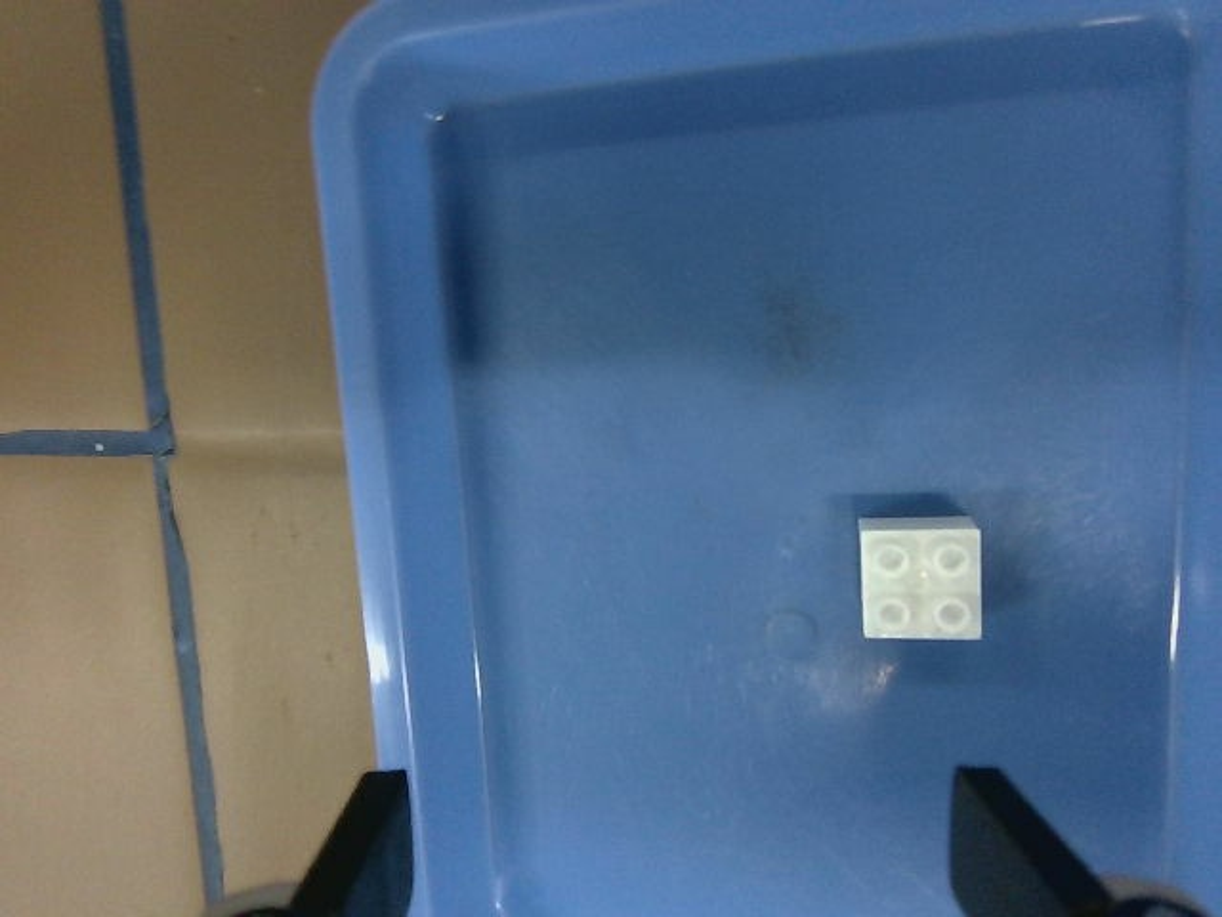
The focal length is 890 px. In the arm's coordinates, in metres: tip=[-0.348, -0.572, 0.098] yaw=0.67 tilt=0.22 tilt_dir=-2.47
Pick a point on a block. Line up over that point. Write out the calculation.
Block: at (919, 562)
Spot straight below the gripper: (745, 596)
Gap right in the image ≈ 0.050 m
Gap up in the image ≈ 0.016 m
Image right, in the arm's axes = (cos(yaw), sin(yaw)) = (cos(0.67), sin(0.67)) = (0.784, 0.621)
Image up, in the arm's axes = (-sin(yaw), cos(yaw)) = (-0.621, 0.784)
Move = gap right × image right + gap up × image up = 0.050 × (0.784, 0.621) + 0.016 × (-0.621, 0.784) = (0.029, 0.044) m
Target = tip + move = (-0.348, -0.572) + (0.029, 0.044) = (-0.319, -0.528) m
Length of the move = √(0.029² + 0.044²) = 0.053 m
Lined up before moving (within 0.02 m)? 0.053 ≥ 0.02, so no
